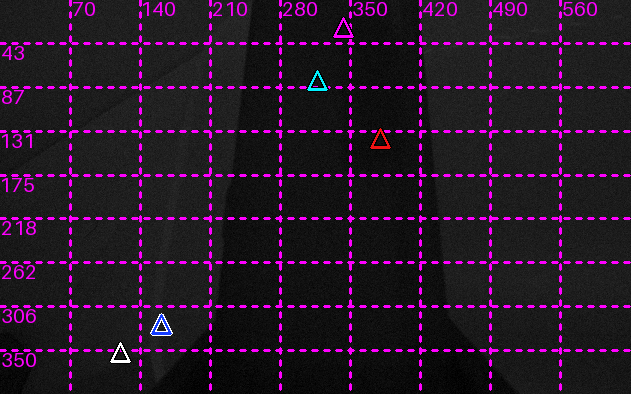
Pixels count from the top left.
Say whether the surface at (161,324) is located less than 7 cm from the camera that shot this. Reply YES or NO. NO
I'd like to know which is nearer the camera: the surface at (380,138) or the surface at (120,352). The surface at (380,138) is closer to the camera.
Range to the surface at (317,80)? The camera is 9.9 cm from the surface at (317,80).
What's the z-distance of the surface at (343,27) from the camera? Roughly 10.1 cm.
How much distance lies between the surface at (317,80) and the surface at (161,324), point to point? That's roughly 15.3 cm.
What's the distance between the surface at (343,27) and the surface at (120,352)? It's about 31.2 cm.
